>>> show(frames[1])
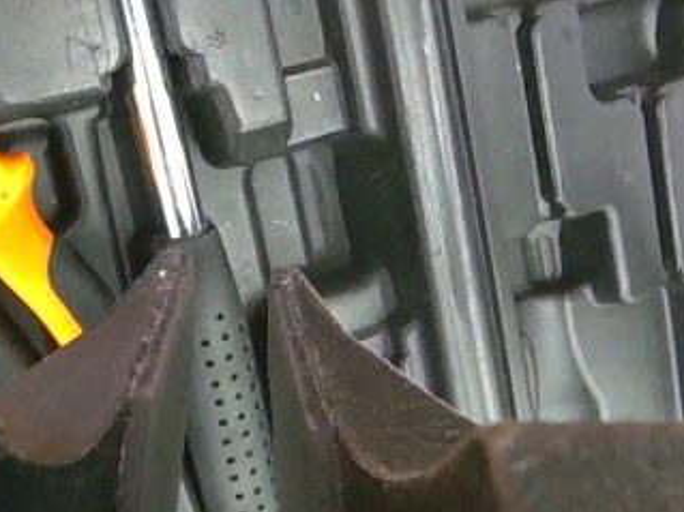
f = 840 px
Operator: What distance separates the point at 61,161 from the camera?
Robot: Somewhere near 6.2 inches.
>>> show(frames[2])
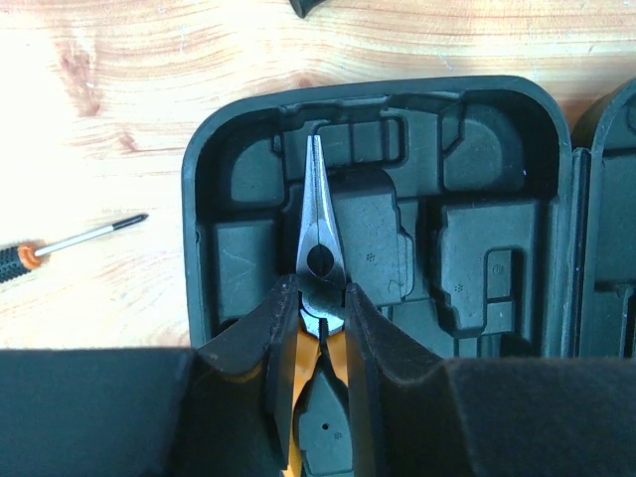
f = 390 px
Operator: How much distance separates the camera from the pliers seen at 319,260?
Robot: I'd say 5.5 inches.
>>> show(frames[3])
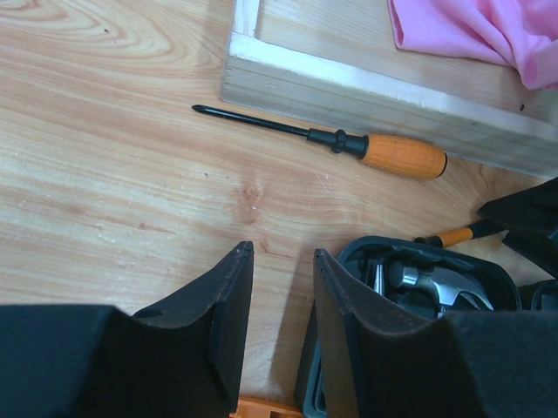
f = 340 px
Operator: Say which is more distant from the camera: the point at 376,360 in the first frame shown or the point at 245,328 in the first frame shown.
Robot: I think the point at 245,328 in the first frame shown.
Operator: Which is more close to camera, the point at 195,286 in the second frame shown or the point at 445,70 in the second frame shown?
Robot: The point at 195,286 in the second frame shown is closest.
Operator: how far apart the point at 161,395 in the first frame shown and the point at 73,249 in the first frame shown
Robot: approx 2.7 inches
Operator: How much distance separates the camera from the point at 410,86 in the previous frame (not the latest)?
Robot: Approximately 5.4 inches.
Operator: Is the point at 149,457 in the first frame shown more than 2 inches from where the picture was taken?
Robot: yep
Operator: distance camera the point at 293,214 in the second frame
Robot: Roughly 6.1 inches.
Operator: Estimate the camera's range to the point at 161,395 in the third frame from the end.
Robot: I'd say 3.9 inches.
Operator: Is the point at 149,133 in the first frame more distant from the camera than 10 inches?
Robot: nope
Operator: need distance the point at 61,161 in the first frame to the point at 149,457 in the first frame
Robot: About 3.3 inches apart.
